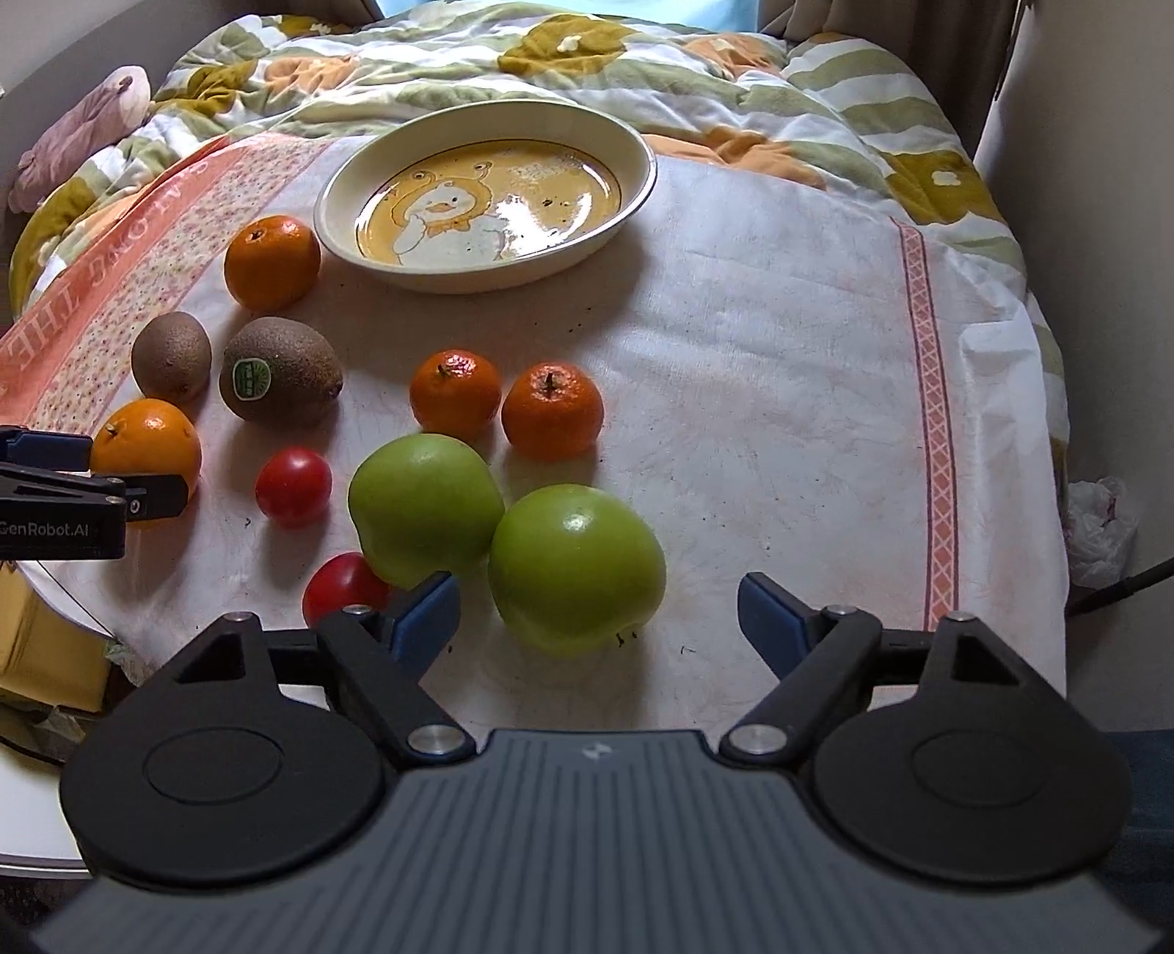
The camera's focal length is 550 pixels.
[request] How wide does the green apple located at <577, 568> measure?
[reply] That'd be about 5.2 cm.
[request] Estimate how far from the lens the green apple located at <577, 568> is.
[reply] Close to 15.3 cm.
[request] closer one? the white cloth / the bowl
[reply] The white cloth is nearer.
